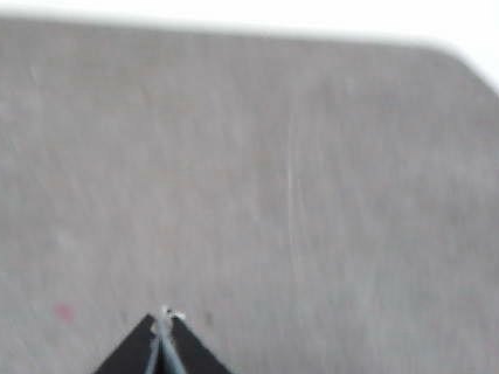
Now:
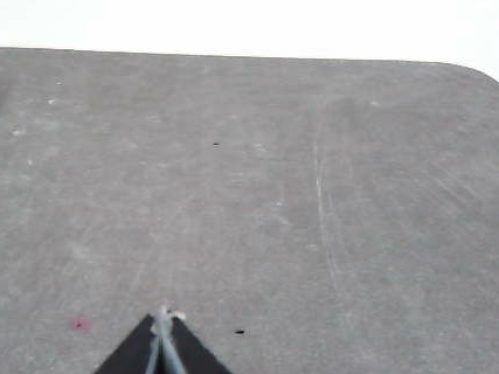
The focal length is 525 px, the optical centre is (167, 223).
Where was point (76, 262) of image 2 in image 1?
[60, 248]
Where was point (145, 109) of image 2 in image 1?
[127, 86]
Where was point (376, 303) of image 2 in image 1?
[332, 291]
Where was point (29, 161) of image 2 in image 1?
[14, 142]
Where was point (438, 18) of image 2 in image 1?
out of view
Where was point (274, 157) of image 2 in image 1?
[249, 141]
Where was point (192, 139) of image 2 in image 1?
[172, 121]
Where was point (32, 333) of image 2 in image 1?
[20, 318]
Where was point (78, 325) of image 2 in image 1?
[64, 313]
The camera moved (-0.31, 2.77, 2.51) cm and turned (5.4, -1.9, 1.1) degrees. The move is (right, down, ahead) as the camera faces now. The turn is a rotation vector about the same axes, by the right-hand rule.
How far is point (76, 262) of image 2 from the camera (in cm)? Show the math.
Match in image 1: (60, 248)
Lens distortion: small
Without the rotation = (60, 248) rotated by (-5.4, 1.9, -1.1) degrees = (78, 300)
Parallax in y = 300 − 262 = 38 px
Pixels from centre = 300 − 223 = 77 px
Depth = (focal length × move down − pixels from centre × move ahead) ÷ parallax = (525 × 2.77 − 77 × 2.51) ÷ 38 = (1454.25 − 193.27) ÷ 38 = 1260.98 ÷ 38 = 33.2 cm
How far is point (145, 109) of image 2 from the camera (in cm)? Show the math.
Match in image 1: (127, 86)
Lens distortion: small
Without the rotation = (127, 86) rotated by (-5.4, 1.9, -1.1) degrees = (143, 139)
Parallax in y = 139 − 109 = 30 px
Pixels from centre = 139 − 223 = -84 px
Depth = (focal length × move down − pixels from centre × move ahead) ÷ parallax = (525 × 2.77 − (-84) × 2.51) ÷ 30 = (1454.25 − (-210.84)) ÷ 30 = 1665.09 ÷ 30 = 55.5 cm
